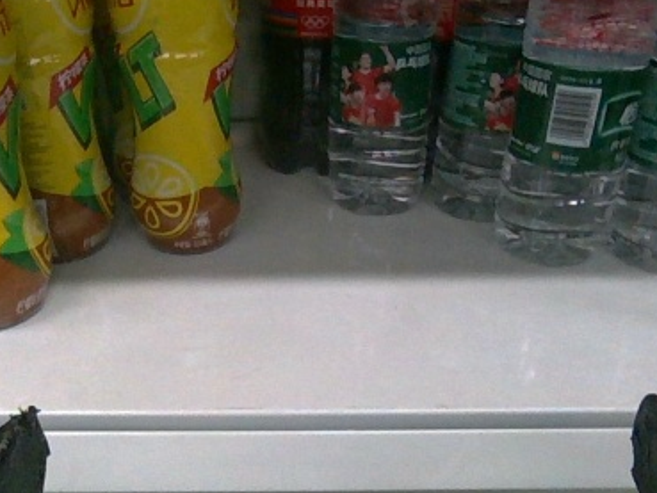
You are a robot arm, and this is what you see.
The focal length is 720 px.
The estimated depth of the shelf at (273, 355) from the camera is 34.1 centimeters.
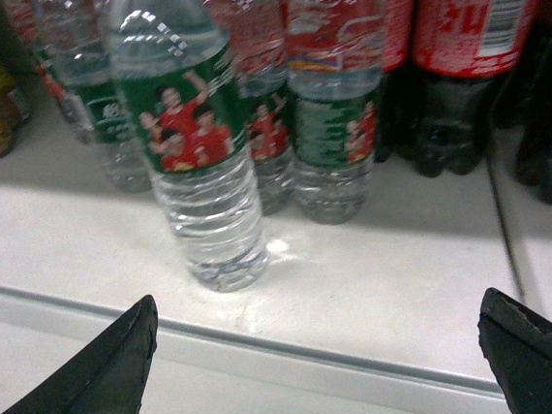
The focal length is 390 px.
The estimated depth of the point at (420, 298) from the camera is 26.7 centimeters.
